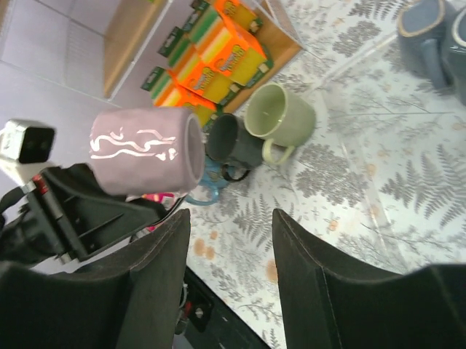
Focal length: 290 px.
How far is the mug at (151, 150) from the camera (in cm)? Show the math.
Physical size ≈ 10.4 cm
Edge pixels: (90, 154), (203, 148)
Size in the image = sqrt((203 - 90)^2 + (154 - 148)^2) = 113 px
Distance from the camera = focal length * physical size / size in the image = 290 * 10.4 / 113 = 26.7 cm
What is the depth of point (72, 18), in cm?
57.6
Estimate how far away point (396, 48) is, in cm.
40.2
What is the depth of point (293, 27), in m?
0.545
